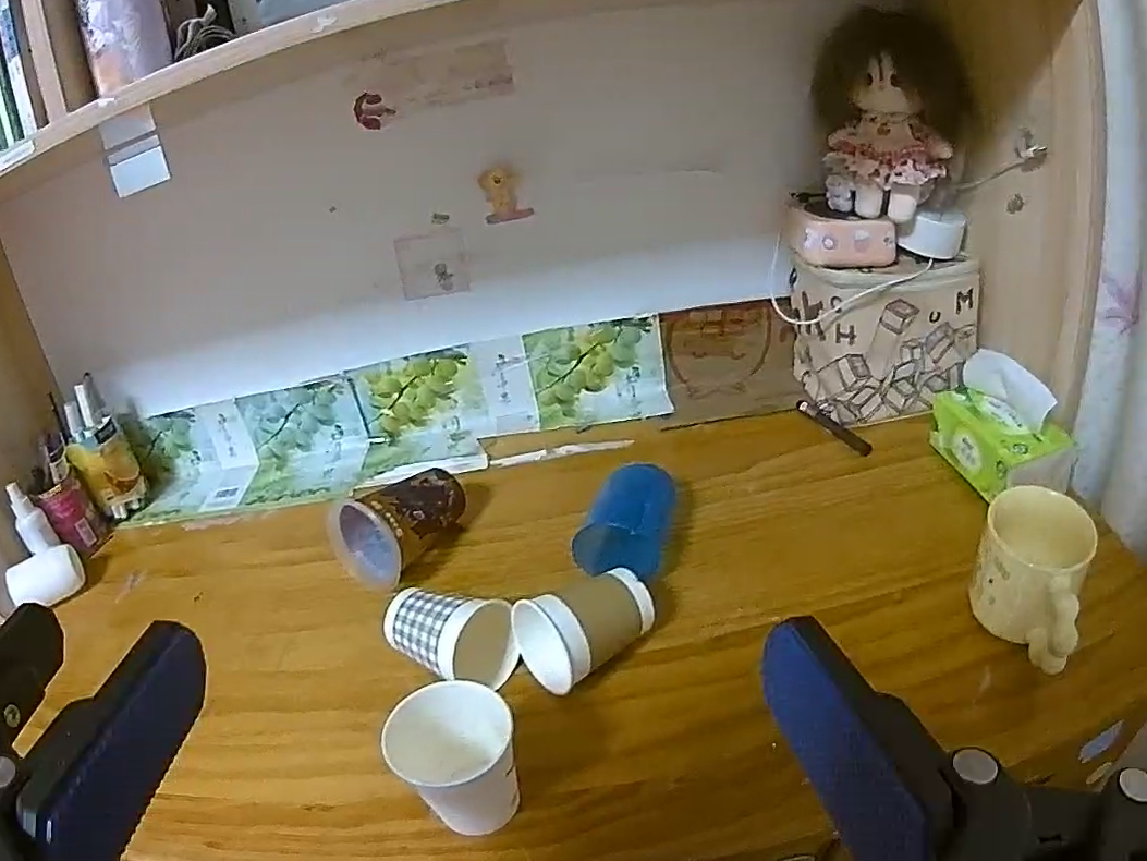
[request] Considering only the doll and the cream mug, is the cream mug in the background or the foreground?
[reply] the foreground
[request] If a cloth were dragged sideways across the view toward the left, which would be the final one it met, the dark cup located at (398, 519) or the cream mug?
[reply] the dark cup
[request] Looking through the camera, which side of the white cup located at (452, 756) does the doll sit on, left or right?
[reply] right
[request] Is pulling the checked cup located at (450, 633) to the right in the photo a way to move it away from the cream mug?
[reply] no
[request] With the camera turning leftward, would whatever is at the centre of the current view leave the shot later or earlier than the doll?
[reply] later
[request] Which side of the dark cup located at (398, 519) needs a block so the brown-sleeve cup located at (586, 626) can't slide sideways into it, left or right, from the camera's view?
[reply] right
